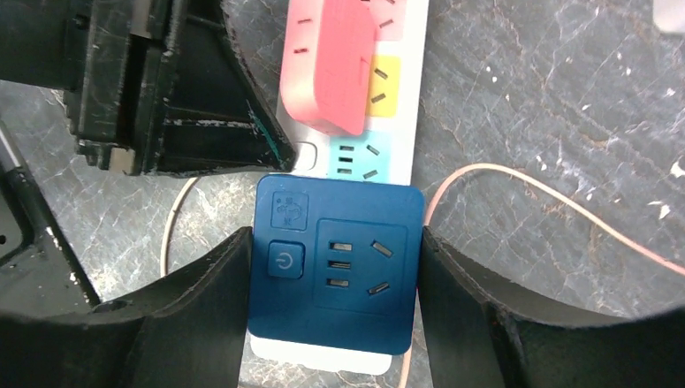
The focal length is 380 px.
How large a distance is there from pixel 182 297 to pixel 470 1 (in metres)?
0.237

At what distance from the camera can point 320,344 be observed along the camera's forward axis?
0.132 metres

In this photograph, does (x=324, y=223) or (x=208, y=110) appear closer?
(x=324, y=223)

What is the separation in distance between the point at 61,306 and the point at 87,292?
0.065ft

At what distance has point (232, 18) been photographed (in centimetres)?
24.7

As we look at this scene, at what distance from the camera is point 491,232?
0.757ft

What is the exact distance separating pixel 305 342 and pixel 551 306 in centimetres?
8.4

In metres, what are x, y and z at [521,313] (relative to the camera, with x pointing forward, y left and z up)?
(0.069, -0.033, -0.022)

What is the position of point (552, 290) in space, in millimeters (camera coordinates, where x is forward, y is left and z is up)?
(227, -125, -57)

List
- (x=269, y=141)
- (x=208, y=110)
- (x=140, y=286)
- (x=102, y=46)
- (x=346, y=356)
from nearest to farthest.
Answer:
(x=102, y=46), (x=208, y=110), (x=269, y=141), (x=346, y=356), (x=140, y=286)

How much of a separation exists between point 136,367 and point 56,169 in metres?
0.257

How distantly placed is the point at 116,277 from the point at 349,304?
194mm

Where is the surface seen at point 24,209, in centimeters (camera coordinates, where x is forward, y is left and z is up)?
(25.5, 21.6, -1.0)

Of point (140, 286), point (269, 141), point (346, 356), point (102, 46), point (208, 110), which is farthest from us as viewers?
point (140, 286)

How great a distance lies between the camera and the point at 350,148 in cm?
20.9

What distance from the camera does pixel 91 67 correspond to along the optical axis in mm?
116

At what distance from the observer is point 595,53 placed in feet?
0.748

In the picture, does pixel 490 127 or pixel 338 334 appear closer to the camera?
pixel 338 334

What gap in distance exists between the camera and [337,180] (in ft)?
0.431

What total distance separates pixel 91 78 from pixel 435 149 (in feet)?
0.588

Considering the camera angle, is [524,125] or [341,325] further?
[524,125]

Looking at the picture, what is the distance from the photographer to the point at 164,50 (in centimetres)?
12.7

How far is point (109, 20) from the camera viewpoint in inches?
4.47
